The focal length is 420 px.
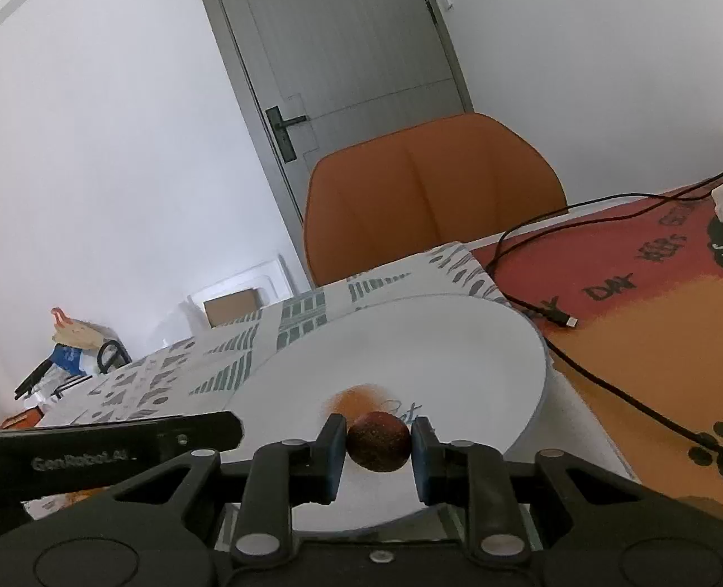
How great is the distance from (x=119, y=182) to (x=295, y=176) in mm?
800

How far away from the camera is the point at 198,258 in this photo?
5.638 ft

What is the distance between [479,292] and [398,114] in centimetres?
143.2

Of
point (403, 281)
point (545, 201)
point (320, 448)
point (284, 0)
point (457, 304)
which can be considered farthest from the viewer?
point (284, 0)

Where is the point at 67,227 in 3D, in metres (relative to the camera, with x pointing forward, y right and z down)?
(1.604, -1.396, -0.338)

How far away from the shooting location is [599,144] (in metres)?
0.853

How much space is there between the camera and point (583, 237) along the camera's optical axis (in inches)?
16.65

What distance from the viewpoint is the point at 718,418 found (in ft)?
0.509

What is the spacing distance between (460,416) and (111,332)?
2.029 metres

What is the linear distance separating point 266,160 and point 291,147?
0.114 m

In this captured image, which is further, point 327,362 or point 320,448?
point 327,362

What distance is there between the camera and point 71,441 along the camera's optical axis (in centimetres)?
10.0

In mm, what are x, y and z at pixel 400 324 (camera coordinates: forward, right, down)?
(310, 29, 23)

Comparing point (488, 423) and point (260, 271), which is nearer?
point (488, 423)

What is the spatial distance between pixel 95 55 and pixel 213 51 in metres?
0.590

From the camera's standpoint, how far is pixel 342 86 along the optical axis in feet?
4.991

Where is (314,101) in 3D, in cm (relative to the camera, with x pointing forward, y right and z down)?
(153.5, -19.3, -76.5)

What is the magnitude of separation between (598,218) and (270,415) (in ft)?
1.444

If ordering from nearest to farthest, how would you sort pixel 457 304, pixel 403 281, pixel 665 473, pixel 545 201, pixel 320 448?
pixel 320 448
pixel 665 473
pixel 457 304
pixel 403 281
pixel 545 201

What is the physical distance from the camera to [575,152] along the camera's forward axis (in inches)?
38.65

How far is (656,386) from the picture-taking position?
0.197 m

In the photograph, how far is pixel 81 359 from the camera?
158.2cm

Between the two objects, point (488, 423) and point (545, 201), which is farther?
point (545, 201)
